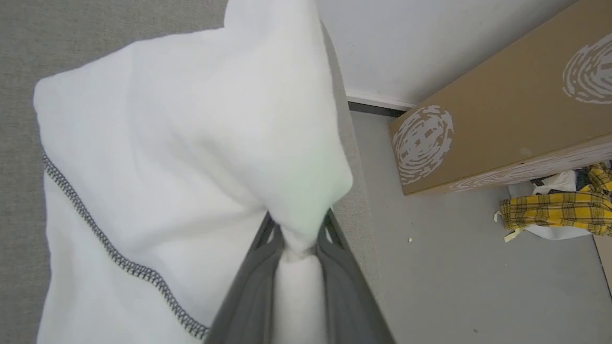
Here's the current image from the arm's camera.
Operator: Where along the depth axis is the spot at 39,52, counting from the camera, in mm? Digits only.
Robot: 176
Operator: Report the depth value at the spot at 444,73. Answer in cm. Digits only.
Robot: 72.2
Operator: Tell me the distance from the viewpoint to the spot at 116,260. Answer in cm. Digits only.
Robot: 12.1
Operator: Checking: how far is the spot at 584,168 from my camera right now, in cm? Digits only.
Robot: 80.3
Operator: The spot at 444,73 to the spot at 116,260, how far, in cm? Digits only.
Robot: 82.6
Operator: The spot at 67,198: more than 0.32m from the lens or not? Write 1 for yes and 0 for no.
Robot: 0
